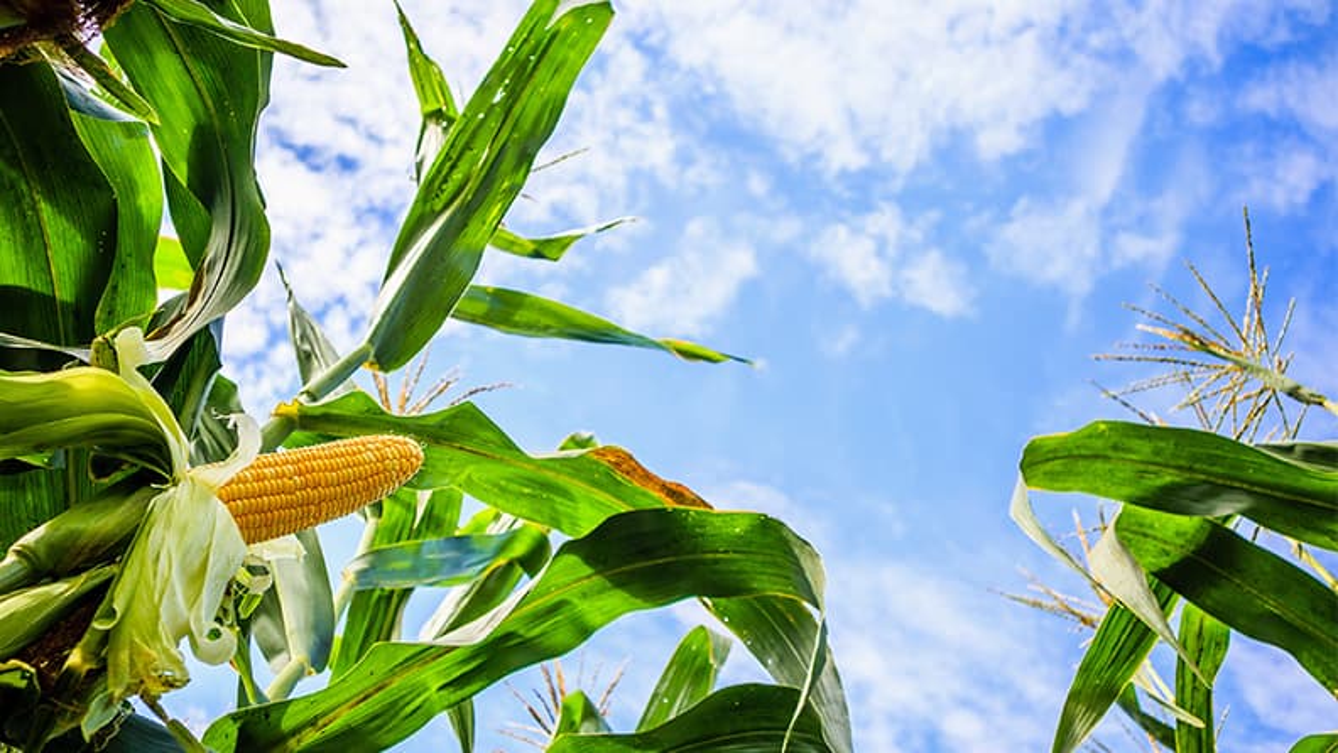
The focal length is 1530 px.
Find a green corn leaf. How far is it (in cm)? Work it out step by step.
Pixel: (497, 463)
Edge pixels: (281, 406), (703, 503)
Size in pixels = sqrt((703 - 281)**2 + (503 - 406)**2) = 433 px
Physical size ~ 36.0 cm
Distance from the camera = focal length * physical size / size in pixels = 1530 * 36.0 / 433 = 127.2 cm
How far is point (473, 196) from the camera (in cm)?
133.6
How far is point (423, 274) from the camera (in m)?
1.311
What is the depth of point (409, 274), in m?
1.305
